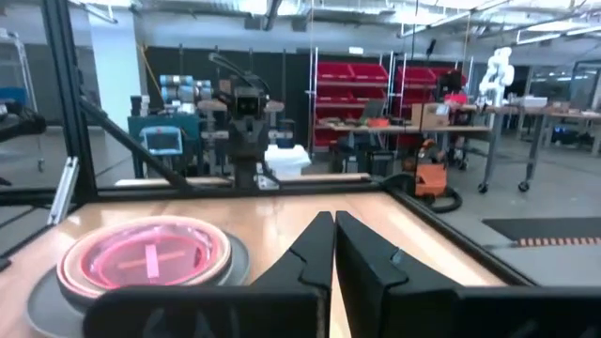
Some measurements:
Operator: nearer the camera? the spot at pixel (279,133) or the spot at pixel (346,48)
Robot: the spot at pixel (279,133)
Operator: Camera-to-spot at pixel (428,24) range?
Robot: approximately 486 cm
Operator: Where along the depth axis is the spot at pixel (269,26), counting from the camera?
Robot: approximately 469 cm
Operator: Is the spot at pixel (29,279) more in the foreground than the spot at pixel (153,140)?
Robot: yep
